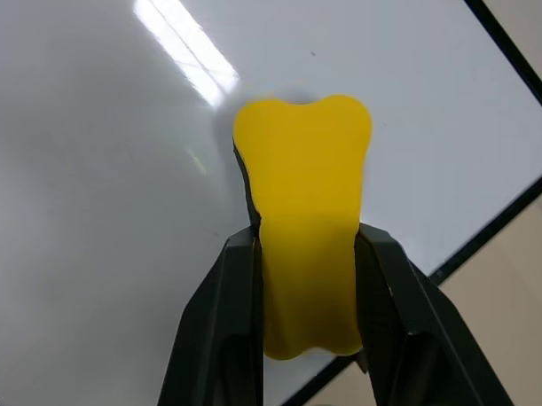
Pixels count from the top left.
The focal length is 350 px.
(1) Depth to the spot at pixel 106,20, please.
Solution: 10.1 cm
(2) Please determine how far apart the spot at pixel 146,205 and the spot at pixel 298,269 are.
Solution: 4.8 cm
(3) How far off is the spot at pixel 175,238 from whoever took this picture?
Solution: 10.3 cm
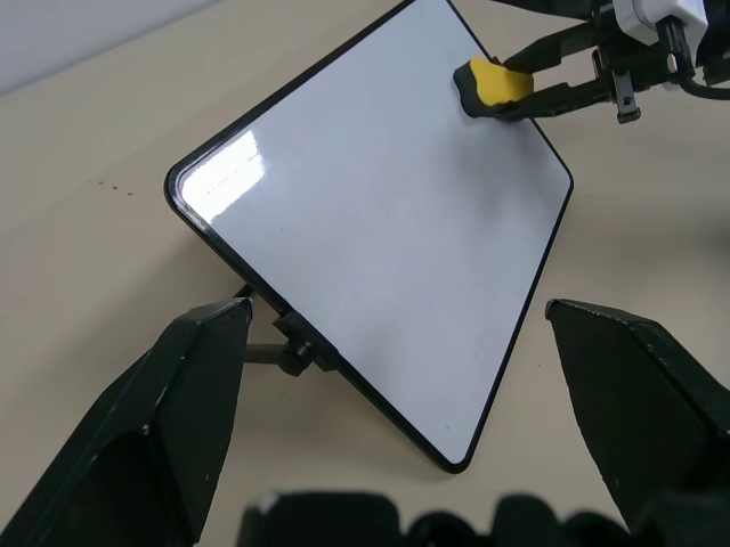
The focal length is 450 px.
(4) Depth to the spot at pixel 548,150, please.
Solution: 33.2 cm
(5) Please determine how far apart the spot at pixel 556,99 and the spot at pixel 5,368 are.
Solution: 38.1 cm
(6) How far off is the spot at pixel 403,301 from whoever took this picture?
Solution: 21.8 cm
